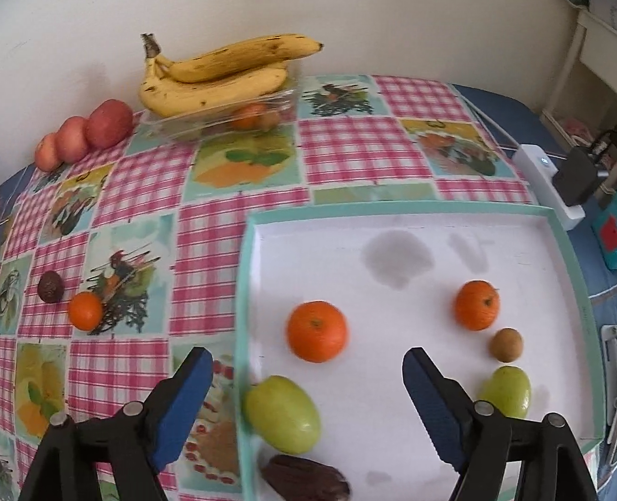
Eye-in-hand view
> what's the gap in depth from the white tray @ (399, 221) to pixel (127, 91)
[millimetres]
Approximately 124 mm.
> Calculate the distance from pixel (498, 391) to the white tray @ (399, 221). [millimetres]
About 153 mm apart.
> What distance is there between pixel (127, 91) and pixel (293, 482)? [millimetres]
That's roughly 554 mm.
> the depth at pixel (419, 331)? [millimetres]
The depth is 189 mm.
